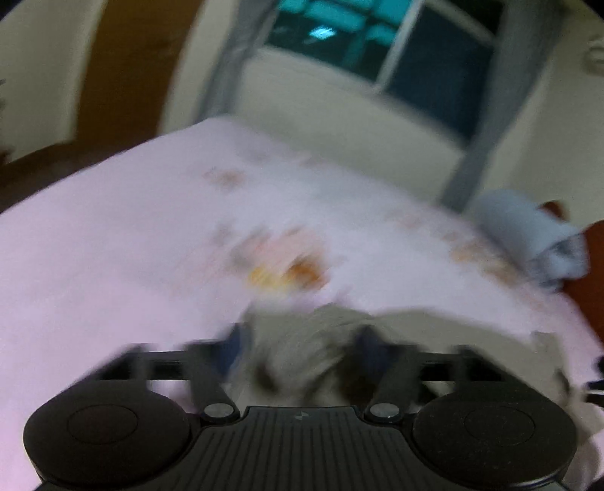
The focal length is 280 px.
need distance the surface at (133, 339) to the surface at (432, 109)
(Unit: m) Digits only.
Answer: 1.994
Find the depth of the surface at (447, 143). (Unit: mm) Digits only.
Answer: 1622
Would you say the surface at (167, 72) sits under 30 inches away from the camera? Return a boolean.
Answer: false
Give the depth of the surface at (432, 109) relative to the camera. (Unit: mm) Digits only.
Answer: 1541
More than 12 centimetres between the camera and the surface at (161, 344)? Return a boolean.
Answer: true
